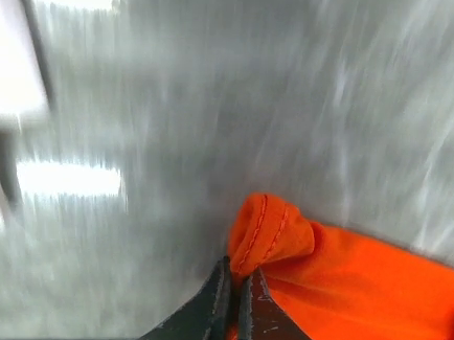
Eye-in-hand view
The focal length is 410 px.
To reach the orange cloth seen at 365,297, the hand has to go right.
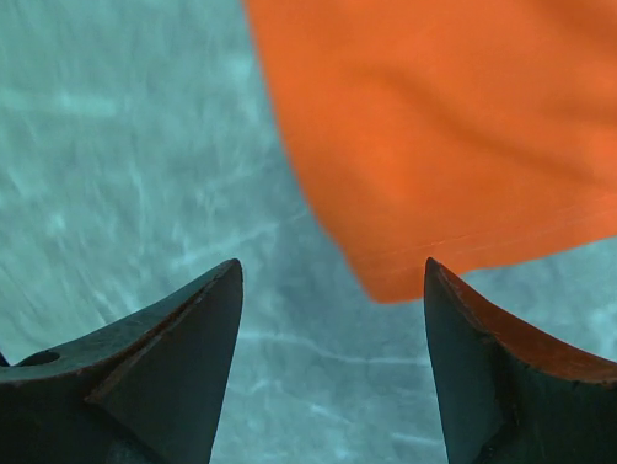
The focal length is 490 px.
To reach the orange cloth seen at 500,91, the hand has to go right.
